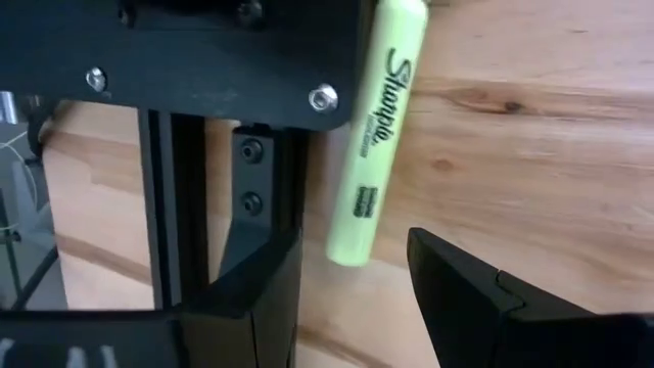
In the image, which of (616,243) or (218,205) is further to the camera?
(218,205)

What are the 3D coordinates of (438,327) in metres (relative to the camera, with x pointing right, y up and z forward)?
(0.028, -0.036, 0.085)

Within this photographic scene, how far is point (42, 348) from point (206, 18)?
105mm

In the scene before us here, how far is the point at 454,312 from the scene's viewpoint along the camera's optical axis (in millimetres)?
77

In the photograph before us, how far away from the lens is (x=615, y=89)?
0.10 metres

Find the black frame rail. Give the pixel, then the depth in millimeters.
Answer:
[188,204], 158 millimeters

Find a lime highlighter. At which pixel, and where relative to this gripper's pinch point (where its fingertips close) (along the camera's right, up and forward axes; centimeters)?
[375, 134], offset (0.6, 3.7, 0.3)

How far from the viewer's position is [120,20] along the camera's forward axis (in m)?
0.12

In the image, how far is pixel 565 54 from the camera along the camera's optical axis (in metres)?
0.10

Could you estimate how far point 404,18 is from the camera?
101mm

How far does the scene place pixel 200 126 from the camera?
0.15 m

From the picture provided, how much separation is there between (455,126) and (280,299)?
0.272ft

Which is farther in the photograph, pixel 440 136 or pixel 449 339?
pixel 440 136

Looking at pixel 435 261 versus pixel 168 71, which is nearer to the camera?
pixel 435 261

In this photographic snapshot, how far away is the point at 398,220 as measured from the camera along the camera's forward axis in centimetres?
13.4

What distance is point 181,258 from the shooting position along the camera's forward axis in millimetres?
160

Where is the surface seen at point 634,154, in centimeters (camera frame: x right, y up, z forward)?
(9.3, 1.0, 9.9)

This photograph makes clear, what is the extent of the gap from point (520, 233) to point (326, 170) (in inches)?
3.02

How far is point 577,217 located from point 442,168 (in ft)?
0.15
